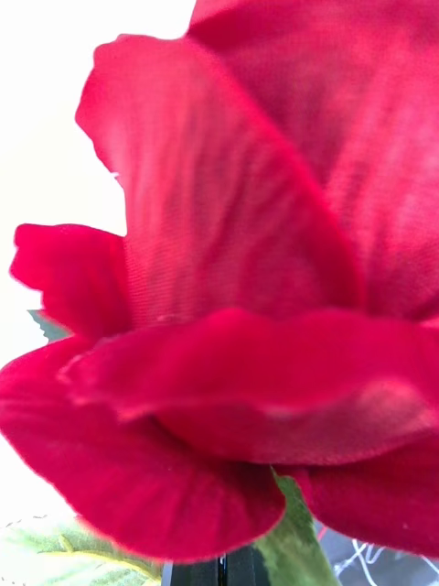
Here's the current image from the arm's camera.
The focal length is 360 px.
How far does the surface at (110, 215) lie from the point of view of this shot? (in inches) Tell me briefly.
9.7 inches or so.
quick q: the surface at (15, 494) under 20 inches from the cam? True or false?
true
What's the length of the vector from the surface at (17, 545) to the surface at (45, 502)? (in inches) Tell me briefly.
Roughly 1.4 inches.
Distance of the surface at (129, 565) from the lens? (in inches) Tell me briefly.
10.9 inches.
